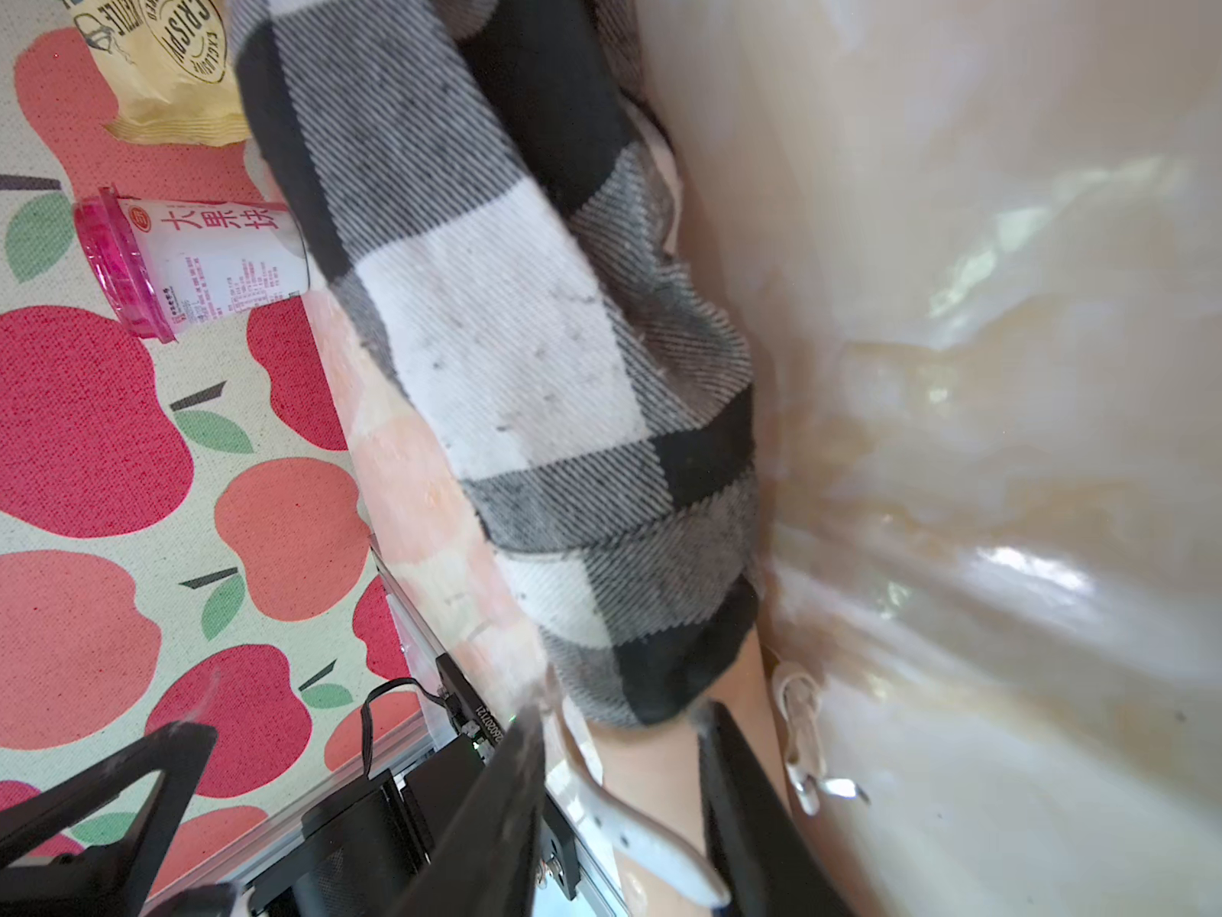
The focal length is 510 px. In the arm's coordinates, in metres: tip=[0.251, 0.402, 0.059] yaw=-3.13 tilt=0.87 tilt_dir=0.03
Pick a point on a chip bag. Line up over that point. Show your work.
Chip bag: pixel (161, 52)
Going straight down, the gripper lands at: (764, 618)
Error right in the picture ≈ -0.367 m
Error up in the picture ≈ 0.138 m
Picture right, in the arm's axes = (cos(yaw), sin(yaw)) = (cos(-3.13), sin(-3.13)) = (-1.000, -0.012)
Picture up, in the arm's axes = (-sin(yaw), cos(yaw)) = (0.012, -1.000)
Move = error right · picture right + error up · picture up = -0.367 · (-1.000, -0.012) + 0.138 · (0.012, -1.000) = (0.369, -0.134) m
Goal = tip + move = (0.251, 0.402) + (0.369, -0.134) = (0.620, 0.268) m
Distance to move = √(0.369² + (-0.134)²) = 0.393 m
Lined up before moving (within 0.02 m)? 0.393 ≥ 0.02, so no
